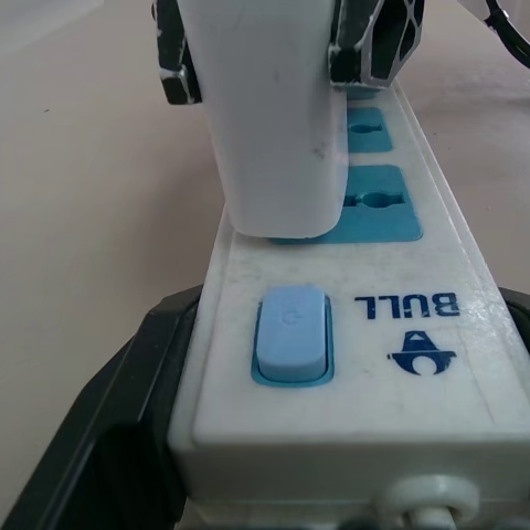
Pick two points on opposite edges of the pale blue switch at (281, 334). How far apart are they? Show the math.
Actual size: about 1.1 cm
Opposite edges: (256, 334), (325, 334)
Apparent size = 325 - 256 = 69 px
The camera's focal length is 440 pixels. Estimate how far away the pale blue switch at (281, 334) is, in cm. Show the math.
Distance = focal length * actual size / apparent size = 440 * 1.1 / 69 = 7.0 cm
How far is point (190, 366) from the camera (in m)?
0.07
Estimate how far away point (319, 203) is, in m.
0.08
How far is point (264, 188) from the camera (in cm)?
7.9
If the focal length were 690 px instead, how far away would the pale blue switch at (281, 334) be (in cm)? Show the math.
Distance = focal length * actual size / apparent size = 690 * 1.1 / 69 = 11.0 cm
